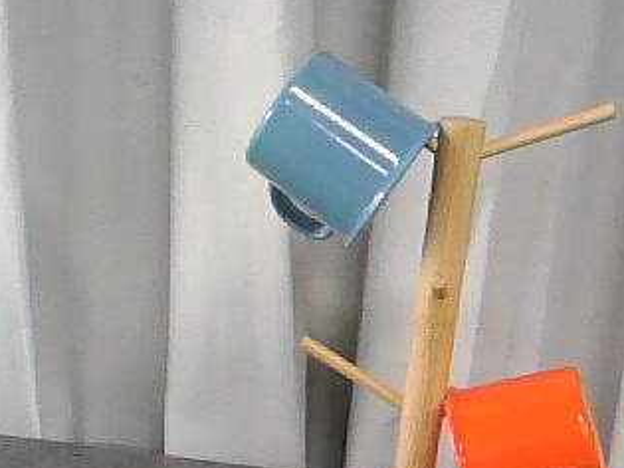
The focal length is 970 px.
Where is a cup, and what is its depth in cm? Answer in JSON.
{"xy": [337, 141], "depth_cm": 44.1}
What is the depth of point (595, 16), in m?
0.583
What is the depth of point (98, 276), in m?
0.688
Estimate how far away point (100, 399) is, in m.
0.723
